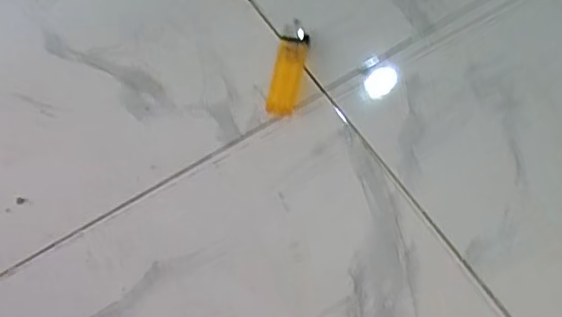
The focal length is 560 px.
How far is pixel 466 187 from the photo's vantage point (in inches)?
15.99

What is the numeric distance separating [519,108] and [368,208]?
0.152m

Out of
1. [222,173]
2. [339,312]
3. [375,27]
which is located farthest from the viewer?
[375,27]

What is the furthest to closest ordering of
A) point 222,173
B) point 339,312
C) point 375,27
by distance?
point 375,27 → point 222,173 → point 339,312

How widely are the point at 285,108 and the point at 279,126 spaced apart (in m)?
0.018

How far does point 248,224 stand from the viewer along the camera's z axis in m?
0.402

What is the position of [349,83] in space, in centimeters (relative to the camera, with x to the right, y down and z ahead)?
(5.3, -5.9, 44.2)

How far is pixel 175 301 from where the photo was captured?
14.97 inches

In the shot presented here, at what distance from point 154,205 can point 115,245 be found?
39mm

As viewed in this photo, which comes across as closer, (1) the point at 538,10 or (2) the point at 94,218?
(2) the point at 94,218

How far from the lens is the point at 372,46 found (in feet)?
1.489

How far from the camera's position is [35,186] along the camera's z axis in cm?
41.5

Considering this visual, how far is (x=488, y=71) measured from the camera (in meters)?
0.456

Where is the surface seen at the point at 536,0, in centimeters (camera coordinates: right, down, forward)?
(22.0, -13.6, 48.5)

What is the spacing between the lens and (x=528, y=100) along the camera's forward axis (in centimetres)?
44.4

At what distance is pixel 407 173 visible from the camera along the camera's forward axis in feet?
1.356

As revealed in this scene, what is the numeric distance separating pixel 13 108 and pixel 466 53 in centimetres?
36.9

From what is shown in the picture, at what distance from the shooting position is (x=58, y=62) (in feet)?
1.515

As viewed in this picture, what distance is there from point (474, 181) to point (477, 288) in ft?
0.261

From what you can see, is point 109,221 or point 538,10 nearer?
point 109,221

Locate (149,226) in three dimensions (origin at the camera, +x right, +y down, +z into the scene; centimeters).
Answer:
(-9.4, 4.9, 40.4)

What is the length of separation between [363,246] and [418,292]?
0.047m

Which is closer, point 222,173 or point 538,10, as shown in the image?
point 222,173
